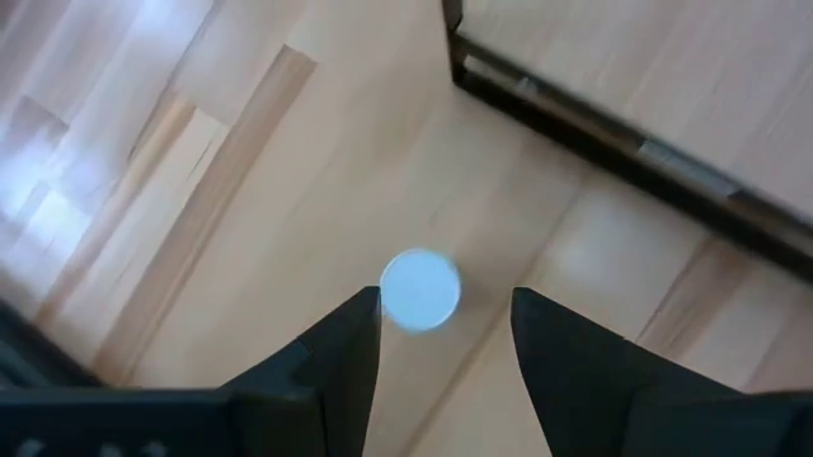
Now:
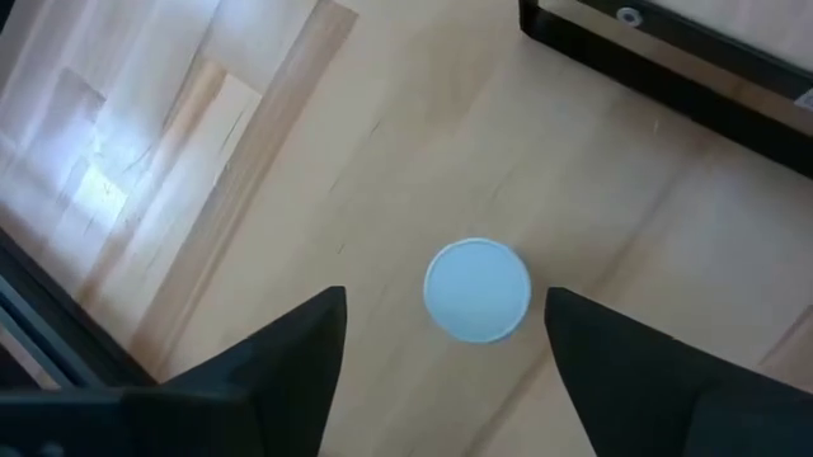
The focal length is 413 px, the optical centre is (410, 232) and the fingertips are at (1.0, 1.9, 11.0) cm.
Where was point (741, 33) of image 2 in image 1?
[600, 102]
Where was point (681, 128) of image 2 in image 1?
[574, 163]
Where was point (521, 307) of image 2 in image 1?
[453, 299]
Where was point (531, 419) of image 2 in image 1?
[469, 399]
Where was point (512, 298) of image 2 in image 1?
[446, 293]
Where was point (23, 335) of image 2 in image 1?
out of view
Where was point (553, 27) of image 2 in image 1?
[477, 83]
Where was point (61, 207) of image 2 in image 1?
[16, 230]
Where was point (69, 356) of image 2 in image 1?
[33, 376]
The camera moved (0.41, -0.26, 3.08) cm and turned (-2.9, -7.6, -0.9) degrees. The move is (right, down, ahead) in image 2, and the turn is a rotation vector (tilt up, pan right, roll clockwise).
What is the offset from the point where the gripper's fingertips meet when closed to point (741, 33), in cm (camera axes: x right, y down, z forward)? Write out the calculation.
In image 1: (600, 102)
Lens distortion: small
Without the rotation = (600, 102) rotated by (2.9, 7.6, 0.9) degrees = (678, 71)
Disparity in x = 678 - 741 = -63 px
Pixels from centre = 678 - 410 = 268 px
Depth = (focal length * move right - pixels from centre * move ahead) / disparity = (413 * 0.41 - 268 * 3.08) / (-63) = (169.33 - 825.44) / (-63) = -656.11 / (-63) = 10.4 cm
Right of the camera ~ 8.5 cm
Down from the camera ~ -5.1 cm
Offset = (right, down, depth) - fingertips = (8.5, -5.1, 10.4) - (1.0, 1.9, 11.0) = (7.5, -7.0, -0.6) cm
Is that point where the fingertips would close? no
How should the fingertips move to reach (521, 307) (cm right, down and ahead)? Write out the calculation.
In image 1: (453, 299)
Lens distortion: small
Without the rotation = (453, 299) rotated by (2.9, 7.6, 0.9) degrees = (508, 280)
Disparity in y = 280 - 307 = -27 px
Pixels from centre = 280 - 232 = 48 px
Depth = (focal length * move down - pixels from centre * move ahead) / disparity = (413 * (-0.26) - 48 * 3.08) / (-27) = (-107.38 - 147.84) / (-27) = -255.22 / (-27) = 9.5 cm
Right of the camera = (x - centre x) * depth / focal length = (521 - 410) * 9.5 / 413 = 2.6 cm
Down from the camera = (y - centre y) * depth / focal length = (307 - 232) * 9.5 / 413 = 1.7 cm
Offset = (right, down, depth) - fingertips = (2.6, 1.7, 9.5) - (1.0, 1.9, 11.0) = (1.6, -0.2, -1.5) cm
Is that point where the fingertips would close? yes
